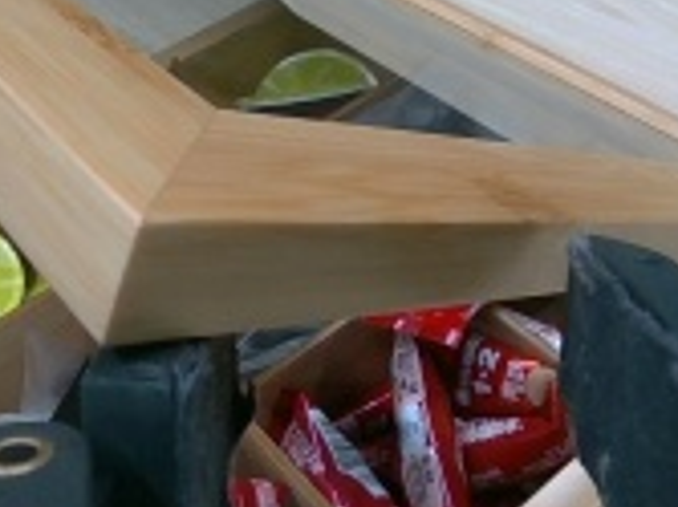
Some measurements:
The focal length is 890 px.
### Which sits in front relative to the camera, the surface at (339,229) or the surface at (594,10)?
the surface at (339,229)

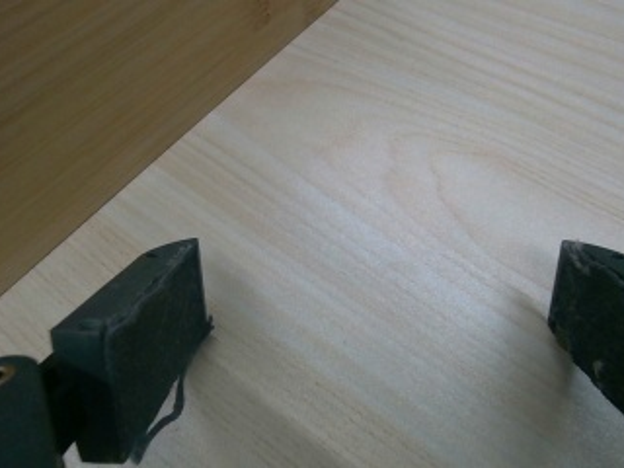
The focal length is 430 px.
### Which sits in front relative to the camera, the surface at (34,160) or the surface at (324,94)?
the surface at (34,160)

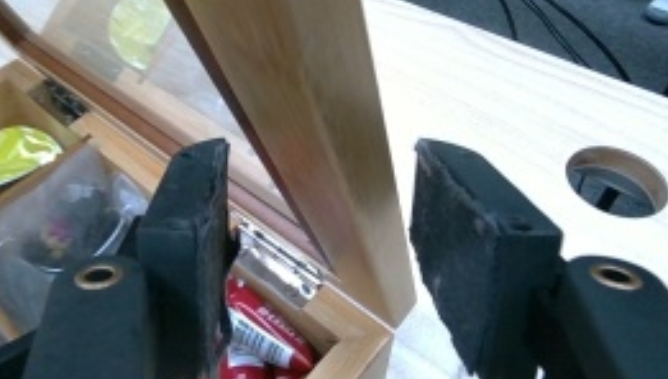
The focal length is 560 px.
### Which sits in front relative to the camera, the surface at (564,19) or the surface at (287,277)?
the surface at (287,277)

